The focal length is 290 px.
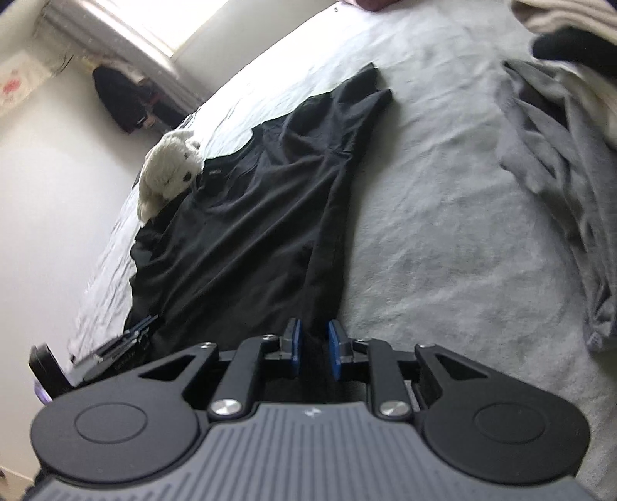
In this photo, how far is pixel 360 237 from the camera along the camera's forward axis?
7.73 inches

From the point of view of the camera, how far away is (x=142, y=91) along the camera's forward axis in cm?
187.2

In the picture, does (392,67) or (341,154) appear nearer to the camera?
(341,154)

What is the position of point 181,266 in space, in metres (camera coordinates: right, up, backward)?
(-0.175, -0.013, -0.361)

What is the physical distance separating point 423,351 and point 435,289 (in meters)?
0.069

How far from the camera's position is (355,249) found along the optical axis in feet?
0.638

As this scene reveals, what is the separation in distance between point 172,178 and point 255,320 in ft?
1.511

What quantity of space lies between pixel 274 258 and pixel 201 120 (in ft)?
3.418

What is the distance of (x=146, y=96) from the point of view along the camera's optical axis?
1.929 m

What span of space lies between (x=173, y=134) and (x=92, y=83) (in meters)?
2.567

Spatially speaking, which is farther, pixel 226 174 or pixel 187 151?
pixel 187 151

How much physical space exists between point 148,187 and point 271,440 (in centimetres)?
63.0

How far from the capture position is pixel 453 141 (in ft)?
0.599

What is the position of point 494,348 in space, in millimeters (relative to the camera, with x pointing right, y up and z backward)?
(84, -42, -107)

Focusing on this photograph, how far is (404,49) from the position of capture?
296 mm

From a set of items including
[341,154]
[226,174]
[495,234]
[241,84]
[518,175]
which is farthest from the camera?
[241,84]

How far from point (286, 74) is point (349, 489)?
70.4cm

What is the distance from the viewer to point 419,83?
0.240 meters

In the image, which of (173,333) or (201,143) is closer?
(173,333)

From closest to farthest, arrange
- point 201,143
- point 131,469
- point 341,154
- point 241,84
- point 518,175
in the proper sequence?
point 131,469 → point 518,175 → point 341,154 → point 201,143 → point 241,84

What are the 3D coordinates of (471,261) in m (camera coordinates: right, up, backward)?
(0.086, -0.003, -0.137)

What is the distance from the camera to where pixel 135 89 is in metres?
1.818

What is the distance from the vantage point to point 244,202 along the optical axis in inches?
12.79
